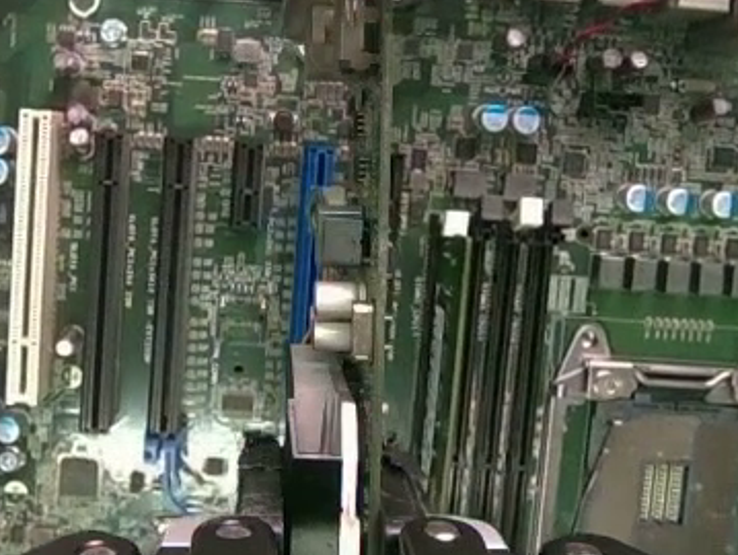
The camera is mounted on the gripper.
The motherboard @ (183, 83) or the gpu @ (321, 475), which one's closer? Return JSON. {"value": "gpu"}
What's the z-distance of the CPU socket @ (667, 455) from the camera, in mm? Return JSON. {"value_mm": 266}
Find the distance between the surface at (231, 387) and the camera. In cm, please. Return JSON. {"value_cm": 24.8}
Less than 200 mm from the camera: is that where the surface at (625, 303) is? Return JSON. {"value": false}
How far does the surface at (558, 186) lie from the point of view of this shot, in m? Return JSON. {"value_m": 0.252}
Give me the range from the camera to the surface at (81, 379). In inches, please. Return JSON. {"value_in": 9.5}
